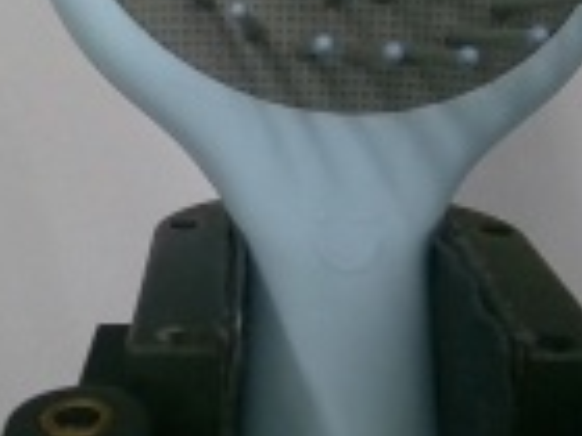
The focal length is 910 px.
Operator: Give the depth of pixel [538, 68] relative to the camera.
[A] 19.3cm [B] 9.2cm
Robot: B
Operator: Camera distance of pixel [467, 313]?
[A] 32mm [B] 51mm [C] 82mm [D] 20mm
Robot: C
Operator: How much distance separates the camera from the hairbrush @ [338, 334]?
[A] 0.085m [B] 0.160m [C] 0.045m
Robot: A
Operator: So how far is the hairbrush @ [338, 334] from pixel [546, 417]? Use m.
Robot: 0.021m
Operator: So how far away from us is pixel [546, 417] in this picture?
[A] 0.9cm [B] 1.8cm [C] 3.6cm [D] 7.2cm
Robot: D
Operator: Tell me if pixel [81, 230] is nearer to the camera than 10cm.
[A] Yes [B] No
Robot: B
